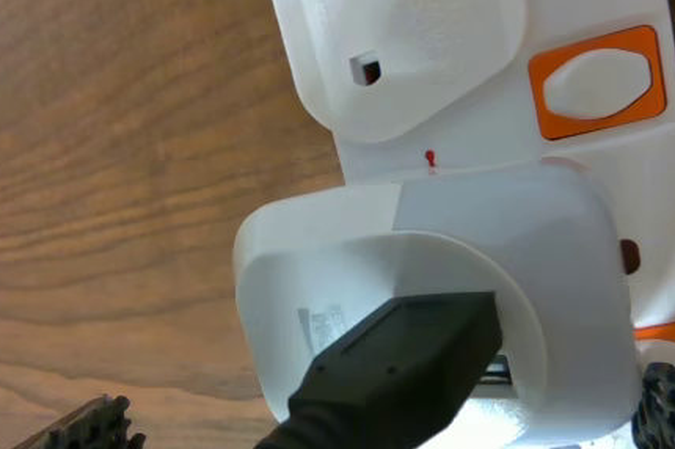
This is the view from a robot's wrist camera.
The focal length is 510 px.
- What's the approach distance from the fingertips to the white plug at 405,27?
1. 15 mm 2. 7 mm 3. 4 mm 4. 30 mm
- 4.
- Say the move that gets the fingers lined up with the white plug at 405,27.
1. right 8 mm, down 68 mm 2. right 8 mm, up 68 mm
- 2.
